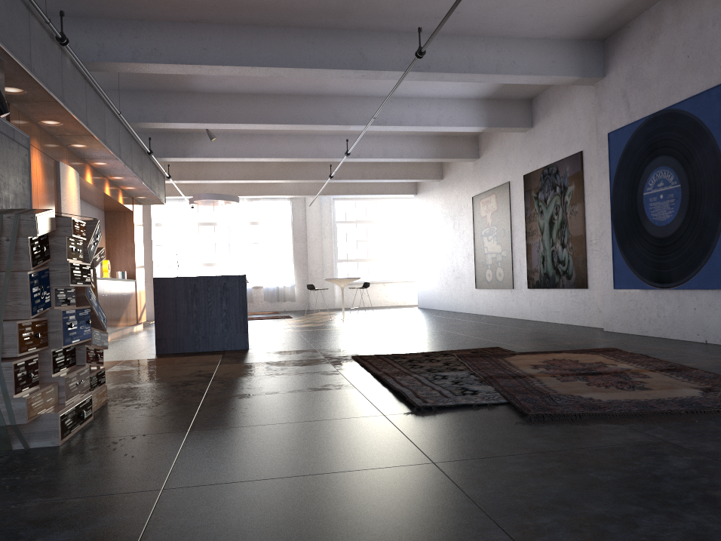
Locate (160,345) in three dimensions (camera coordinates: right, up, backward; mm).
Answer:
(-2507, -939, -8528)

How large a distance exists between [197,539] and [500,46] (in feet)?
26.3

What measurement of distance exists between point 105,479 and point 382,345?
5.74m

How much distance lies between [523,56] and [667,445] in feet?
22.8

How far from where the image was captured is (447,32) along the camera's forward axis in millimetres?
8593

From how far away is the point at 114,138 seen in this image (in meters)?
9.57

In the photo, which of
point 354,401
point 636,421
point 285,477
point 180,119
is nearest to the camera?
point 285,477

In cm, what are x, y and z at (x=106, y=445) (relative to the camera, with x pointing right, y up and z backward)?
(-129, -90, -348)

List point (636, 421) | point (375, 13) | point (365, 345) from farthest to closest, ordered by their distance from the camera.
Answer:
point (365, 345)
point (375, 13)
point (636, 421)

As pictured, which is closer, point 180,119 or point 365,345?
point 365,345

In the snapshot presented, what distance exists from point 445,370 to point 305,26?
4.88 m

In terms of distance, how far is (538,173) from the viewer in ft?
38.4

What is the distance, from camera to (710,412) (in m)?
3.55

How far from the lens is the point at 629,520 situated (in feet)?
6.70

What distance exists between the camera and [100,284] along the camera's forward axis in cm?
1063

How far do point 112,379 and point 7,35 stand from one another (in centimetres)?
298

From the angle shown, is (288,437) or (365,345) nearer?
(288,437)

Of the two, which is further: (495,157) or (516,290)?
(495,157)

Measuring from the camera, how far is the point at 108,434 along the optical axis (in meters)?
3.76

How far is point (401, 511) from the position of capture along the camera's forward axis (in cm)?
224

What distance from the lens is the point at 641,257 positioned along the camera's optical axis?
8196 mm

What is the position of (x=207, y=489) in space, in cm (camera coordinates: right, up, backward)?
(-59, -85, -262)

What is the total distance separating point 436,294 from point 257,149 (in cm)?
702
